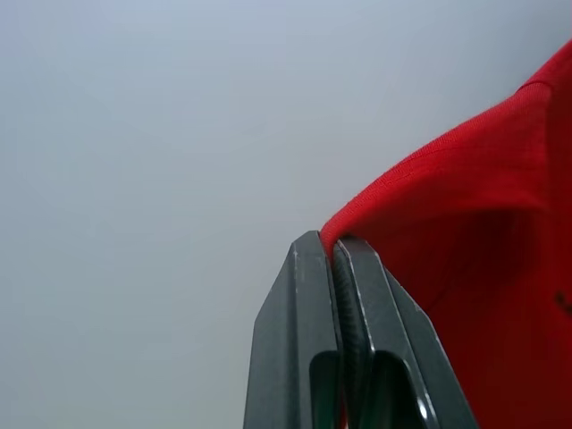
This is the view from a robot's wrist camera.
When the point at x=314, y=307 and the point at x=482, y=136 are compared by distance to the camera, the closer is the point at x=314, y=307.
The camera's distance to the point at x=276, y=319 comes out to 6.6 centimetres.
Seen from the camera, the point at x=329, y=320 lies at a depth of 6.4 centimetres.
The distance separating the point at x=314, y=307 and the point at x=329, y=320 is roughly 0.4 centimetres.
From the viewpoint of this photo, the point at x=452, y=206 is 9.7 centimetres away.
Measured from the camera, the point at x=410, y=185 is 8.9 centimetres away.
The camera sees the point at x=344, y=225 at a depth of 8.5 centimetres.
